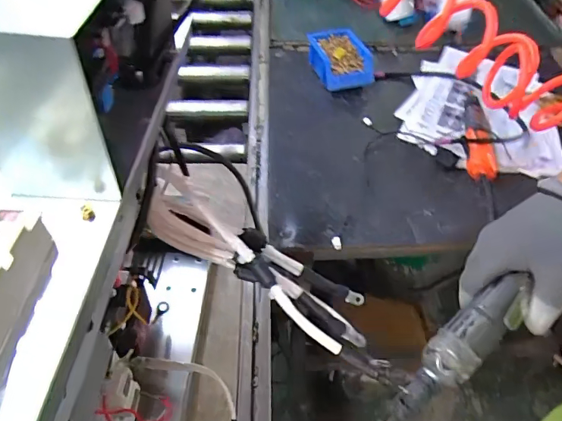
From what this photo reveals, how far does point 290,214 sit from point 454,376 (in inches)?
15.80

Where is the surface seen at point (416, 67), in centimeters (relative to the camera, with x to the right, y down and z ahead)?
(35.4, -37.1, 115.1)

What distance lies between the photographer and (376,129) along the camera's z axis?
883 millimetres

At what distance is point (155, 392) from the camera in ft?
1.860

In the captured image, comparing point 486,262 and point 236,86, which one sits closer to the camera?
point 486,262

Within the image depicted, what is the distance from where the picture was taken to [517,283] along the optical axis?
0.399m

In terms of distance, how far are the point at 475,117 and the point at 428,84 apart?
0.490 ft

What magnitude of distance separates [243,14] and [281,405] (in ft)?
3.575

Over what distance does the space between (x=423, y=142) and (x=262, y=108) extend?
0.333m

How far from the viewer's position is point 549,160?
0.802m

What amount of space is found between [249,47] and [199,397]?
907 mm

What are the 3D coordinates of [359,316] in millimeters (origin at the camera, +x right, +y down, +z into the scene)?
(259, 348, 1441)

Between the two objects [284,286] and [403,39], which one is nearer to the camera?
[284,286]

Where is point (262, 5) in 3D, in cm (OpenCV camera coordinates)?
(-5.0, -57.0, 124.1)

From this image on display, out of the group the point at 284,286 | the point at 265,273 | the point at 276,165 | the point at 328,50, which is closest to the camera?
the point at 265,273

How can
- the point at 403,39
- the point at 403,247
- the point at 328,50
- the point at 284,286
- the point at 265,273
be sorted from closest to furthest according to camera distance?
the point at 265,273, the point at 284,286, the point at 403,247, the point at 328,50, the point at 403,39

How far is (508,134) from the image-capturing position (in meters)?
0.801

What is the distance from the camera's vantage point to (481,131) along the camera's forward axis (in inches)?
31.39

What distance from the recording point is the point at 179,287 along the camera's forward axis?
63.6cm

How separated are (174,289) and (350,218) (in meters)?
0.301

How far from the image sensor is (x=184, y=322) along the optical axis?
632mm

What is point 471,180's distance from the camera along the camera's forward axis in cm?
78.7

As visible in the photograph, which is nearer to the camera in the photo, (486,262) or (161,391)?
(486,262)
